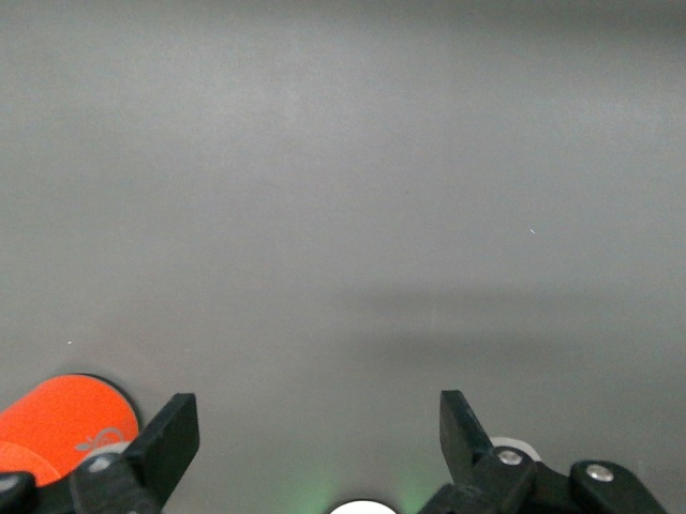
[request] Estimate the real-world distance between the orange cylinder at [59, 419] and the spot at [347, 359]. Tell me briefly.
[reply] I'd say 0.408m.
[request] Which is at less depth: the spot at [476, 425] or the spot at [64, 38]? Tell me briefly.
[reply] The spot at [476, 425] is nearer.
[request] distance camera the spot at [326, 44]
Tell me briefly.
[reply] Maybe 0.558m.
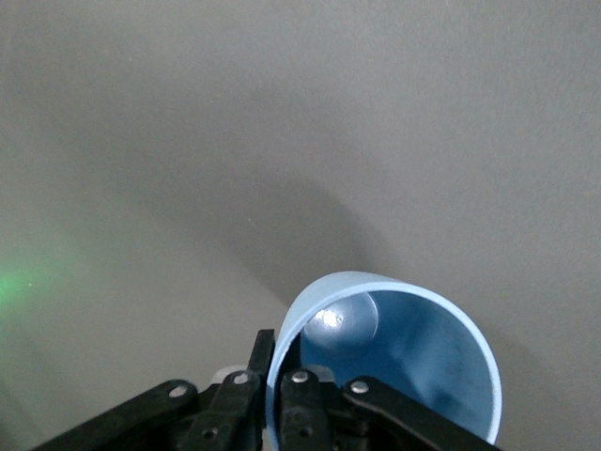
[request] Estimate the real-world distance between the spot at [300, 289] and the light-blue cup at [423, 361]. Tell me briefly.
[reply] I'd say 0.105m.
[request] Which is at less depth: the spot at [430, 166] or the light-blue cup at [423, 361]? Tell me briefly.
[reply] The light-blue cup at [423, 361] is nearer.
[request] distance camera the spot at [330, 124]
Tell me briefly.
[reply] Maybe 0.222m.
